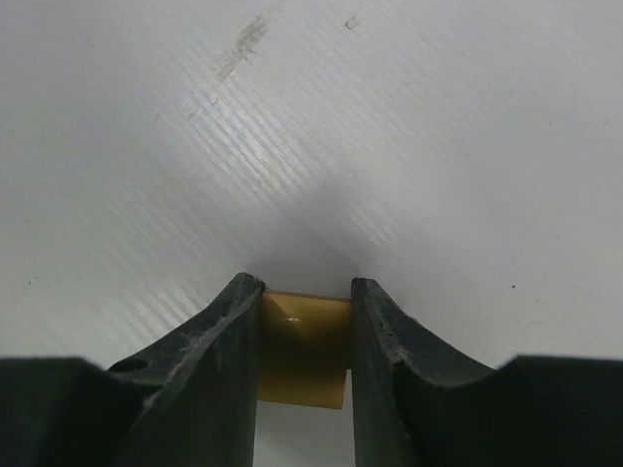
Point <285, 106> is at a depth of 14.9 cm.
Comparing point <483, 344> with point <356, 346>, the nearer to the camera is point <356, 346>.
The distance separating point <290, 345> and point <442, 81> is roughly 10.5 cm.
